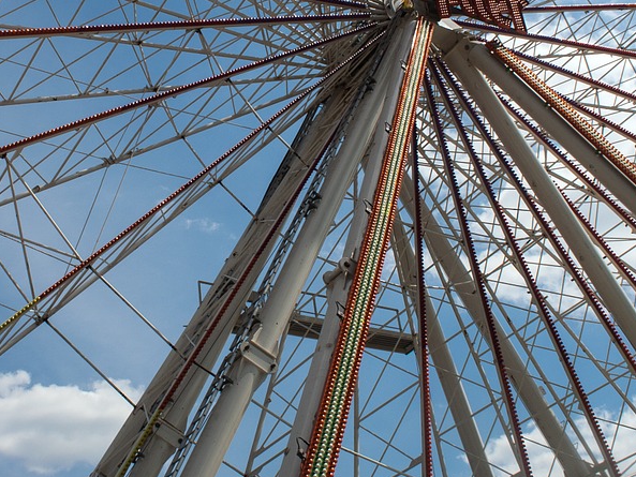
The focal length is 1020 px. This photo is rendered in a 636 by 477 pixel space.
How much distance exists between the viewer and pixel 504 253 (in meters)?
20.7

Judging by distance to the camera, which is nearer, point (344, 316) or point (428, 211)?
point (344, 316)

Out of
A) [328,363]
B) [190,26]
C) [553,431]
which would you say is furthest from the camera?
[553,431]

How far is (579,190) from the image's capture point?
21.3 meters

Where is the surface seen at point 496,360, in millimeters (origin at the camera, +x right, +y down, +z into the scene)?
(3066, 2109, 18282)

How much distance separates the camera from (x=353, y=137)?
583 inches

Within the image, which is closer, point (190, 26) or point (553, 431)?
point (190, 26)

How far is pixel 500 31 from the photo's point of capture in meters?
17.2

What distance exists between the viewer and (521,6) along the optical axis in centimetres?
1805

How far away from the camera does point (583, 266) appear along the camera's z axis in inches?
605

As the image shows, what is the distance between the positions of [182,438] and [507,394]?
6.25 meters

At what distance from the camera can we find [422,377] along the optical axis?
55.5ft

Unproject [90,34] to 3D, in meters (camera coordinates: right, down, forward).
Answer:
(-3.26, -2.92, 14.31)

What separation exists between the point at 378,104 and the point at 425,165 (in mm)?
5654

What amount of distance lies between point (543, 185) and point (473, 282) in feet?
11.5

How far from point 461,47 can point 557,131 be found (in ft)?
6.66

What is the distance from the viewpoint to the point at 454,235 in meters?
20.1

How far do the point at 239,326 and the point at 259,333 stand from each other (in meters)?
2.59

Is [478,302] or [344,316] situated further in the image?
[478,302]

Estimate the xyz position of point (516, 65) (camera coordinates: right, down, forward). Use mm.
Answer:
(3097, -2718, 16275)

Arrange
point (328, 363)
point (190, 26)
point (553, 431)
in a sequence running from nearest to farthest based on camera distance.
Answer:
point (328, 363), point (190, 26), point (553, 431)

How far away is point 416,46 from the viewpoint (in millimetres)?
15851

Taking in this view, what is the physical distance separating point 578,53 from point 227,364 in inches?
485
